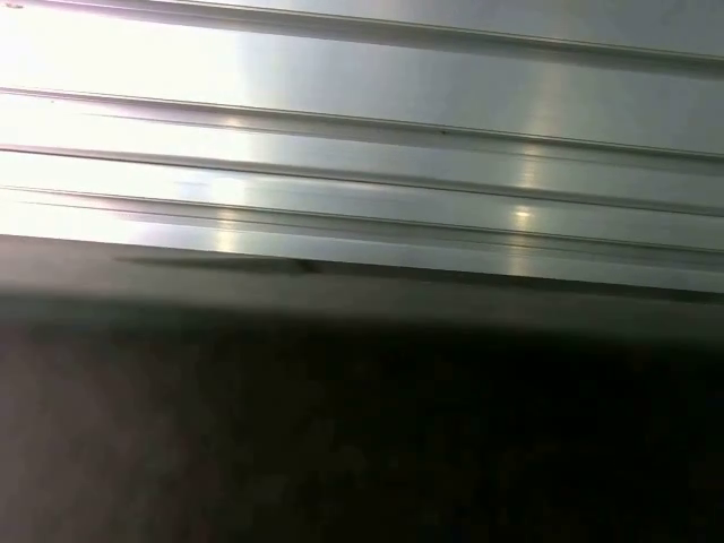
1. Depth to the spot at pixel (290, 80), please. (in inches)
Around 7.0 inches.
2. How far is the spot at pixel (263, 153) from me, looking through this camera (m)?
I'd say 0.193 metres.
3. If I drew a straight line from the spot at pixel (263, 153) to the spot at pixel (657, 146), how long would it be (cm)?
roughly 17.3 centimetres
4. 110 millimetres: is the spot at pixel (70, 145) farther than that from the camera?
Yes
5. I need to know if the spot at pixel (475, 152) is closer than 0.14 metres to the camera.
No
